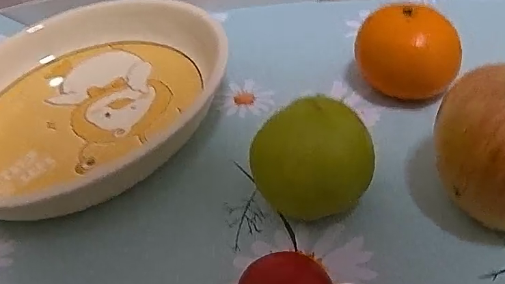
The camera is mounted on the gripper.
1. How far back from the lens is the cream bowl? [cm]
approx. 30.5 cm
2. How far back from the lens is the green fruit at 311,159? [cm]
approx. 20.0 cm
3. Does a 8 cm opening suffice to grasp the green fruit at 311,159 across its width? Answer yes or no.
yes
